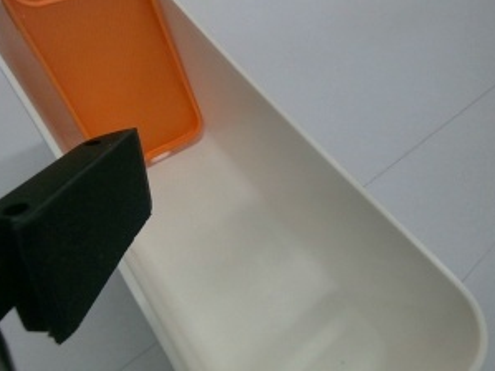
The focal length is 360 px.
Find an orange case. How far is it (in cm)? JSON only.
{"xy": [88, 19], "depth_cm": 21.0}
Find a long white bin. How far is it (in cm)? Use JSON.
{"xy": [282, 280], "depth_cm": 22.2}
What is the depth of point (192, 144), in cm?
26.7
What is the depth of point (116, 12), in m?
0.216
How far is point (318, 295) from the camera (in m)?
0.219
